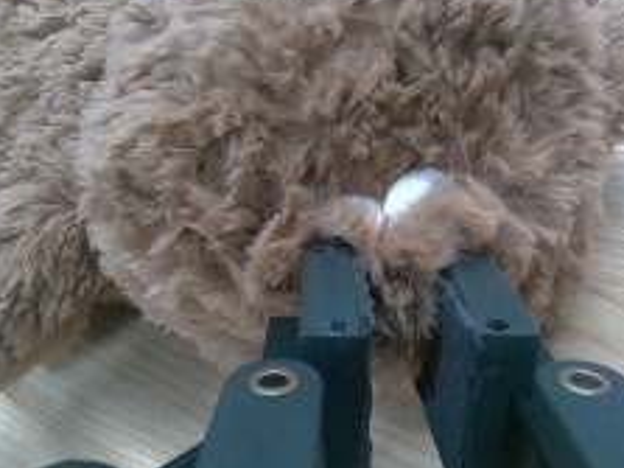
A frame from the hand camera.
* **the surface at column 9, row 107 / the surface at column 183, row 7 distance:** 95 mm.
* **sensor-to-surface at column 281, row 15 distance:** 97 mm.
* **the surface at column 183, row 7 observed depth:** 105 mm.
* **the surface at column 191, row 85 depth from viewpoint:** 98 mm.
* **direct distance the surface at column 281, row 15–the surface at column 253, row 404:** 62 mm.
* **distant one of the surface at column 9, row 107, the surface at column 331, row 309:** The surface at column 9, row 107.
* **camera range to the surface at column 253, row 404:** 64 mm.
* **the surface at column 312, row 239 observed depth:** 95 mm.
